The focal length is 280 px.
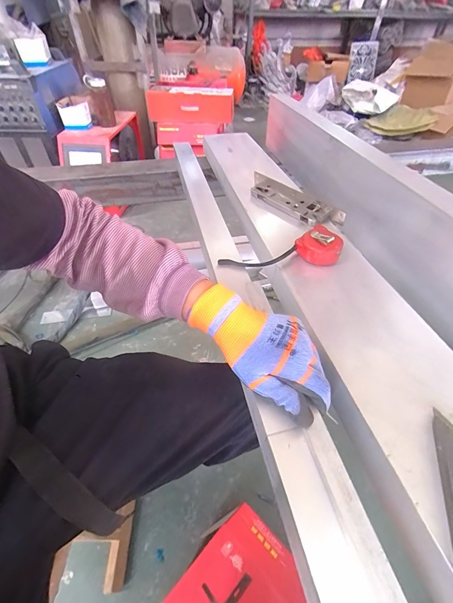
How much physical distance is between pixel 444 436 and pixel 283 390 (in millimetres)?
155

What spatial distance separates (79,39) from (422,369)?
7.789ft

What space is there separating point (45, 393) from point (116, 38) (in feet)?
7.001

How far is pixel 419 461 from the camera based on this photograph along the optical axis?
0.254 metres

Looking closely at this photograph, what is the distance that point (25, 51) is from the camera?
1.539 m

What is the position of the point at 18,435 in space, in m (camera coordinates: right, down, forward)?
(-0.227, 0.147, 0.309)

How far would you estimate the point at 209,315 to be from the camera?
29.6 centimetres

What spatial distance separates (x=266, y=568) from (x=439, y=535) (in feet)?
1.445

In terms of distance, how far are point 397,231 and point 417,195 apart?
0.068m

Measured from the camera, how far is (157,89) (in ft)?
5.535

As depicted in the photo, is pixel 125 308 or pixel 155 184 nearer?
pixel 125 308

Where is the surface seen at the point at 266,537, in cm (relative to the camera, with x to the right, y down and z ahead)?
(8.2, 48.4, 58.0)

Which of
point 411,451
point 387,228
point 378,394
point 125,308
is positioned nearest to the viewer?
point 411,451

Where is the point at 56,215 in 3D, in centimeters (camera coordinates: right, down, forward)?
(-17.3, -8.7, 28.7)

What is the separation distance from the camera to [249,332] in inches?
11.18

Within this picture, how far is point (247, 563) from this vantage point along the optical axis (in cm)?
51.4

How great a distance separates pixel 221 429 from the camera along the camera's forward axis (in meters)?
0.397

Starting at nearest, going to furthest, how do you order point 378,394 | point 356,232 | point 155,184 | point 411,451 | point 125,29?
1. point 411,451
2. point 378,394
3. point 356,232
4. point 155,184
5. point 125,29

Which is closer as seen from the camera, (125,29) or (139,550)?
(139,550)

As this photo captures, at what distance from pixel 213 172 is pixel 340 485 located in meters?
0.838

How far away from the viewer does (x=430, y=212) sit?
1.282 feet

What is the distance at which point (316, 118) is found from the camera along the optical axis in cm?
69.3

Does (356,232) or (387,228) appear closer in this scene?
(387,228)
